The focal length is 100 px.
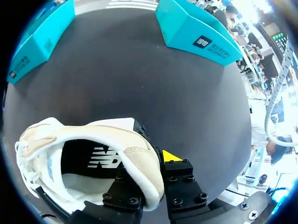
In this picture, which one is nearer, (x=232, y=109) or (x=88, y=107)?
(x=88, y=107)

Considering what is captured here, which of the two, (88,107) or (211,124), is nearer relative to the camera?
(88,107)

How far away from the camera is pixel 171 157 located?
0.103 meters

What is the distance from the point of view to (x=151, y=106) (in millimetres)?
221

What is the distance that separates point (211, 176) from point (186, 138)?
0.209 metres

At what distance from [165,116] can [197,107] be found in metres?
0.111

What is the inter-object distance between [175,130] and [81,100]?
232 mm

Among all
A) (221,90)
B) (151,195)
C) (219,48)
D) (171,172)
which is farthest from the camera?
(221,90)

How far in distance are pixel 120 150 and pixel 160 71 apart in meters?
0.228

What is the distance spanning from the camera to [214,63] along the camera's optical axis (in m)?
0.347

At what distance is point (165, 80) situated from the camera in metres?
0.242

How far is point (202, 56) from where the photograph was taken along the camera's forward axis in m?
0.313

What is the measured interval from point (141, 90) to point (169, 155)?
0.160m

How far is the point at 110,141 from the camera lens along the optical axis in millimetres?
69

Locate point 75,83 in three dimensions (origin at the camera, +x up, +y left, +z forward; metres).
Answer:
(0.073, 0.190, 0.165)

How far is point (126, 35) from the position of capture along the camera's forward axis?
8.75 inches

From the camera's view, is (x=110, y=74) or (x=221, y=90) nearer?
(x=110, y=74)

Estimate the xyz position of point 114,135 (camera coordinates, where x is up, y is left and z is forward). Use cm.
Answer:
(-1.7, 3.3, 7.2)

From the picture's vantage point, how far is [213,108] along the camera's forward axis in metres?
0.293

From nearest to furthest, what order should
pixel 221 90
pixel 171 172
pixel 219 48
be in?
1. pixel 171 172
2. pixel 219 48
3. pixel 221 90

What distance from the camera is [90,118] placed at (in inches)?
6.81

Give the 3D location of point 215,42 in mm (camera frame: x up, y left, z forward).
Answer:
(246, -205, 220)

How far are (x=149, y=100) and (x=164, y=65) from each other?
0.116 meters
